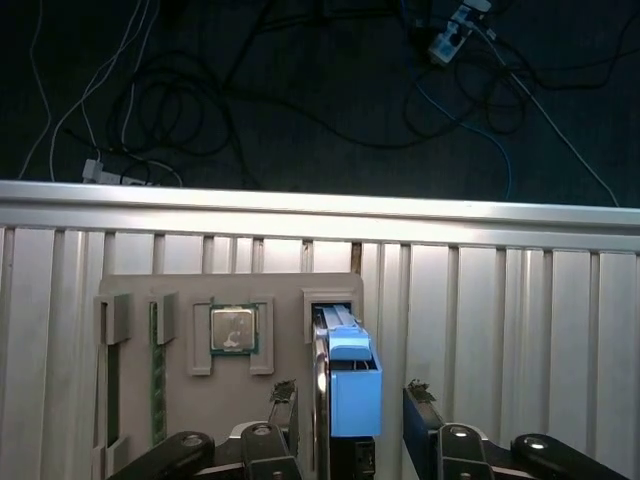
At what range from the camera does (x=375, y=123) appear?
3.786 ft

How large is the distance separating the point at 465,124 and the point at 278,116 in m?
0.550

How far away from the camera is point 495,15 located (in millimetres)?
1166

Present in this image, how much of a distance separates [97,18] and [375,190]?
38.06 inches

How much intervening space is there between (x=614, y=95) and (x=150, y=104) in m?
1.384

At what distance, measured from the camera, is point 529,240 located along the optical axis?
1.065 ft

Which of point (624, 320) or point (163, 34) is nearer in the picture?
point (624, 320)

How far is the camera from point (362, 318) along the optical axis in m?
0.315

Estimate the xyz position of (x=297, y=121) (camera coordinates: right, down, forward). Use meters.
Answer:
(-0.065, -0.359, 1.150)

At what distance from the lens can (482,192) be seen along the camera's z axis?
115.9 centimetres

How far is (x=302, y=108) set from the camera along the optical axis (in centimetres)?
115.0

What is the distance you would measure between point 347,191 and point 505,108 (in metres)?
0.533

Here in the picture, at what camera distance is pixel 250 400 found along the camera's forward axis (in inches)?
12.07

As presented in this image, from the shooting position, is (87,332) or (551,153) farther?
(551,153)

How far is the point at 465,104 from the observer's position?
3.811ft

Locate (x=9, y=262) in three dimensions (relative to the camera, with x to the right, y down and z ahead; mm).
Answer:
(-248, 14, 312)

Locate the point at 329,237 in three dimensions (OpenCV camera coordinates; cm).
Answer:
(0.8, -0.6, 32.1)

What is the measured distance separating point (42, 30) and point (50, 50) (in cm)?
6.4

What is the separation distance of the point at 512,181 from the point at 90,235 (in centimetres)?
114.7

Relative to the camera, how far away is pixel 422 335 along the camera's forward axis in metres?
0.320
